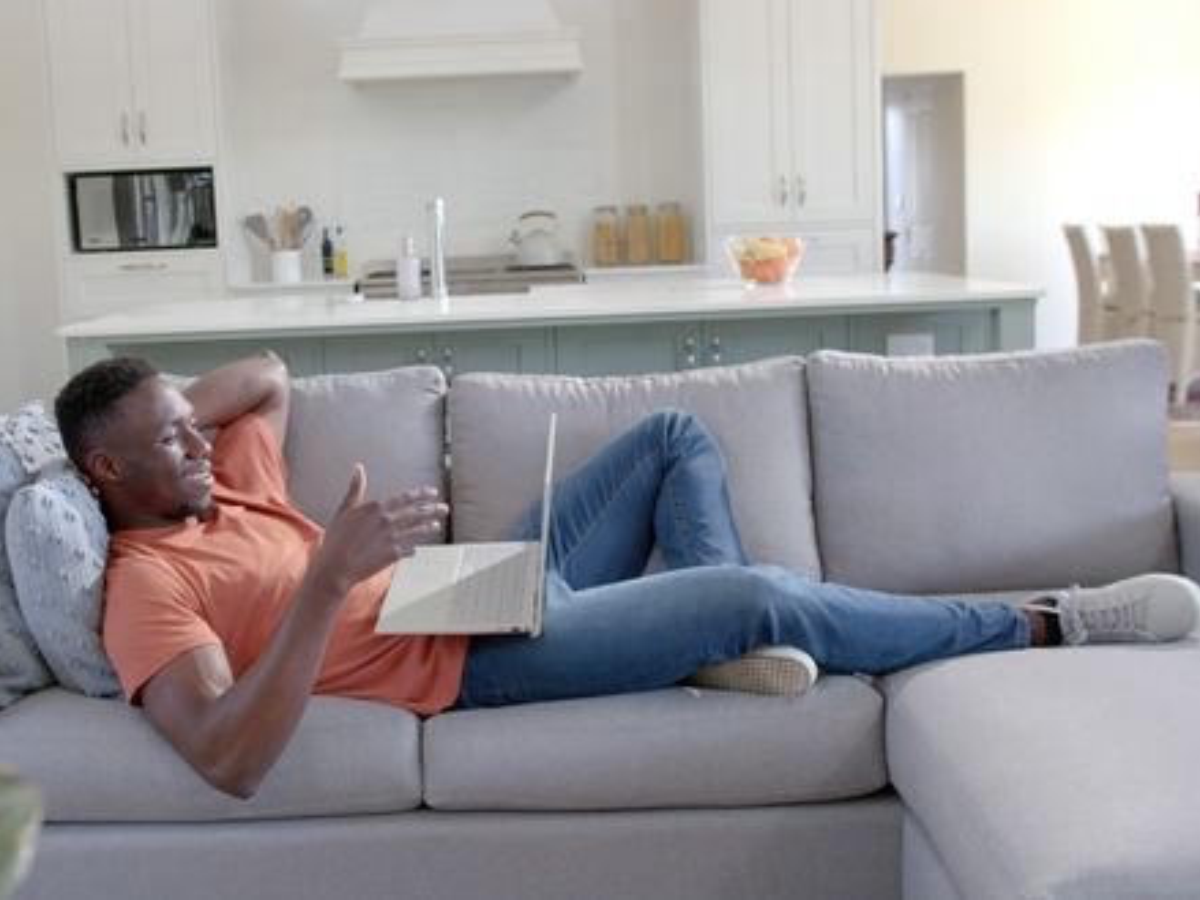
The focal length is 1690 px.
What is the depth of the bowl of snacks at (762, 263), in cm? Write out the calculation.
Opposite edges: (729, 253), (803, 253)
Real size ≈ 21.7 cm
Apparent size = 803 − 729 = 74 px
Distance from the camera = focal length × real size / apparent size = 1690 × 21.7 / 74 = 495.6 cm
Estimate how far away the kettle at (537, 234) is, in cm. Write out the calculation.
Opposite edges: (511, 244), (566, 244)
Real size ≈ 23.3 cm
Apparent size = 566 − 511 = 55 px
Distance from the camera = focal length × real size / apparent size = 1690 × 23.3 / 55 = 715.9 cm
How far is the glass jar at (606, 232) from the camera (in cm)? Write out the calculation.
Opposite edges: (606, 205), (606, 267)
Real size ≈ 26.5 cm
Apparent size = 267 − 205 = 62 px
Distance from the camera = focal length × real size / apparent size = 1690 × 26.5 / 62 = 722.3 cm
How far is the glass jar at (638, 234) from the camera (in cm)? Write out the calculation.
Opposite edges: (636, 203), (640, 265)
Real size ≈ 26.4 cm
Apparent size = √((640 − 636)² + (265 − 203)²) = 62 px
Distance from the camera = focal length × real size / apparent size = 1690 × 26.4 / 62 = 719.6 cm
